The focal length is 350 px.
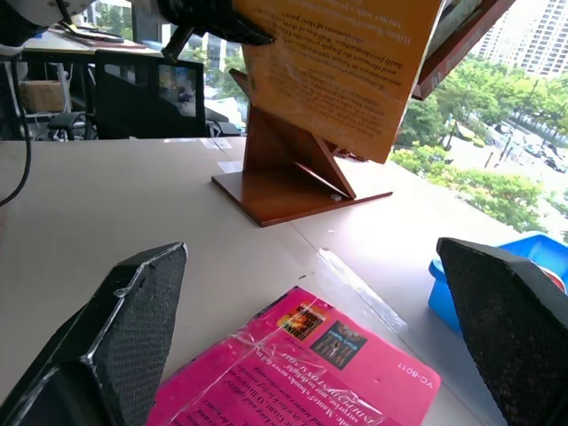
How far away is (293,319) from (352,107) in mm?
197

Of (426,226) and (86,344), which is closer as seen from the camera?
(86,344)

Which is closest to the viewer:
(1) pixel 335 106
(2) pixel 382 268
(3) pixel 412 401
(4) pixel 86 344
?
(4) pixel 86 344

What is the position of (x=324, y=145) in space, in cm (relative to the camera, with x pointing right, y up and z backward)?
(6.4, 9.5, -50.3)

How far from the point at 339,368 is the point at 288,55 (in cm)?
27.7

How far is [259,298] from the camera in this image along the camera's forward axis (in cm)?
36.2

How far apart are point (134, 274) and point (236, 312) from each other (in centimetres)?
27.9

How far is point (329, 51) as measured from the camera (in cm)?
29.9

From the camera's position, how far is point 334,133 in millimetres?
363

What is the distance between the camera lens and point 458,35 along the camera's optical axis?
463mm

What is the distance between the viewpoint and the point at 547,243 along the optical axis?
0.441 m

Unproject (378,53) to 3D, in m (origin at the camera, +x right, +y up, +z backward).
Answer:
(0.078, 0.125, -0.274)

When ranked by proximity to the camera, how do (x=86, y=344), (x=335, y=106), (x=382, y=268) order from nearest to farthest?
(x=86, y=344)
(x=335, y=106)
(x=382, y=268)

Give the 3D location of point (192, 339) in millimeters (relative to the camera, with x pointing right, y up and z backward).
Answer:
(-77, -112, -308)

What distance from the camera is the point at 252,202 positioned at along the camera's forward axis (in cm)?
52.5

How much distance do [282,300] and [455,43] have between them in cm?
40.6

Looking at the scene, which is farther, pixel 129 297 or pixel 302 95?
pixel 302 95

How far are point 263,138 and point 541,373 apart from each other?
0.577 meters

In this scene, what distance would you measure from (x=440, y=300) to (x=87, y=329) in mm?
366

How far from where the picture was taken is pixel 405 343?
32.7 cm

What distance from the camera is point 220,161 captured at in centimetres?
65.8

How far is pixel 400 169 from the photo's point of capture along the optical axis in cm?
75.5

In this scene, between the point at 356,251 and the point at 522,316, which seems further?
the point at 356,251
